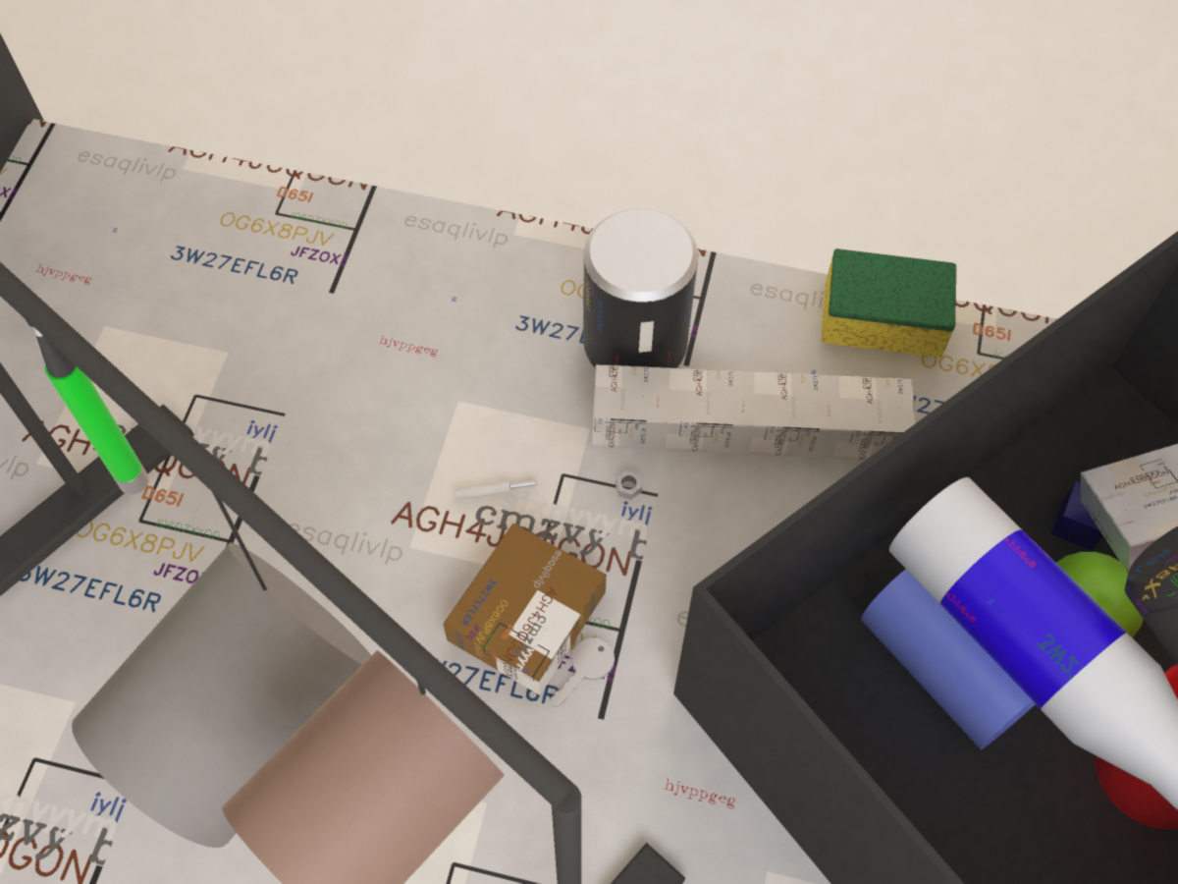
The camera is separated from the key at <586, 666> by 85.0 cm.
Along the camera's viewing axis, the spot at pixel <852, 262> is 95.6 cm out.
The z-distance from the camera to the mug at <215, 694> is 58.6 cm.
